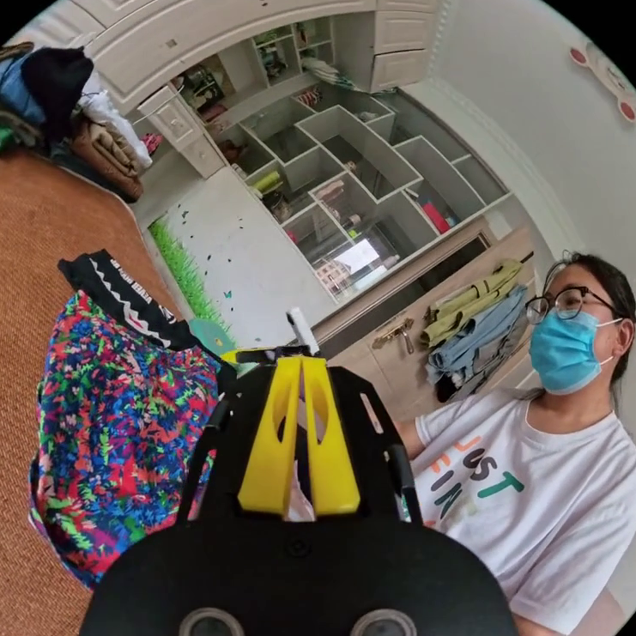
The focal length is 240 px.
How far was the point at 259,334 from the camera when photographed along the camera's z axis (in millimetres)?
2279

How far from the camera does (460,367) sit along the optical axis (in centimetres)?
178.2

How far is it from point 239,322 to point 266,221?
3.483 feet

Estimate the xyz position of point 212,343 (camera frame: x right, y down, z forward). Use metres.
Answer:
(-0.782, 0.174, 1.678)

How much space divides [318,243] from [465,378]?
1.899 metres

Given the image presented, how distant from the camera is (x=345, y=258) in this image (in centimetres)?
239.8

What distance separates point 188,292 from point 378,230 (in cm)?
208.3

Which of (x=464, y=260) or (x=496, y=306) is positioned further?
(x=464, y=260)

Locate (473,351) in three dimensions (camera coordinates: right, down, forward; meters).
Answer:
(1.285, 0.228, 1.755)

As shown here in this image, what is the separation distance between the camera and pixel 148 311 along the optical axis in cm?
65.1

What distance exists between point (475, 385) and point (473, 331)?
60.6cm

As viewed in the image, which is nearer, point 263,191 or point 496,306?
point 496,306

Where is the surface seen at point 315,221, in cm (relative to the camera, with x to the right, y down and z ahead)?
(-1.6, -103.0, 248.5)

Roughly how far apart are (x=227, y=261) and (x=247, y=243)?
0.880 feet

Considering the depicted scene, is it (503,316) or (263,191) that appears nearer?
(503,316)

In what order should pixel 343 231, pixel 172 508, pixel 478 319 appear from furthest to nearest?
pixel 343 231
pixel 478 319
pixel 172 508

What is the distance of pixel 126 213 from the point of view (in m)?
0.908

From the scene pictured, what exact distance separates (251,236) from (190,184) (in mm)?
1107

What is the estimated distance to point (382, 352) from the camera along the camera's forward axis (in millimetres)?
1906

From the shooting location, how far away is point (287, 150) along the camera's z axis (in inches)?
113.96

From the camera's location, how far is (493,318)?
1709 mm

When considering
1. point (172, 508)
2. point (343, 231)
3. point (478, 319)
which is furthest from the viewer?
point (343, 231)

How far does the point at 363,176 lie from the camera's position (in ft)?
8.843
